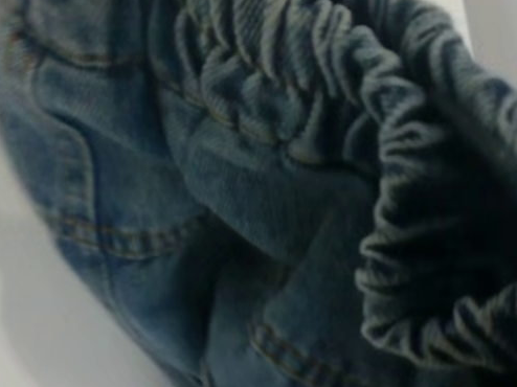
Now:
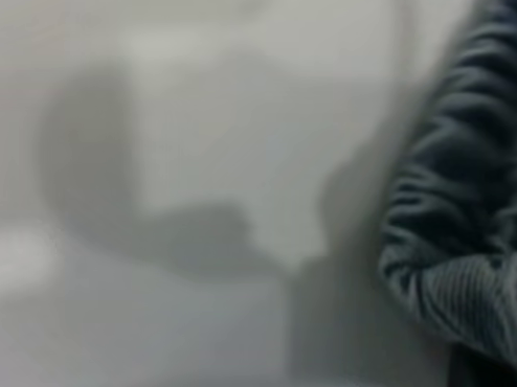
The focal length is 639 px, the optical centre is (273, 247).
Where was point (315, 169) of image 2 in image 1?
out of view
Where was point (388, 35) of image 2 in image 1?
out of view
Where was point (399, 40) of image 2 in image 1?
out of view
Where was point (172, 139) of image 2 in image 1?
out of view
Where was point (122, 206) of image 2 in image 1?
out of view
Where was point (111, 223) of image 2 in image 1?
out of view
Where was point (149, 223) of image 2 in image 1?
out of view
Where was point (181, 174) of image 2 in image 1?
out of view
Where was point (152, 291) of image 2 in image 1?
out of view
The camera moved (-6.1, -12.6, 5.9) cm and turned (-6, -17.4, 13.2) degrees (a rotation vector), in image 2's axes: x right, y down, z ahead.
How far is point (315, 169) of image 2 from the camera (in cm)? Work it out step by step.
Match in image 1: out of view, so can't triangulate
Estimated depth: about 16.6 cm
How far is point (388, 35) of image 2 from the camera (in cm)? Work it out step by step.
Match in image 1: out of view, so can't triangulate
Estimated depth: about 16.7 cm
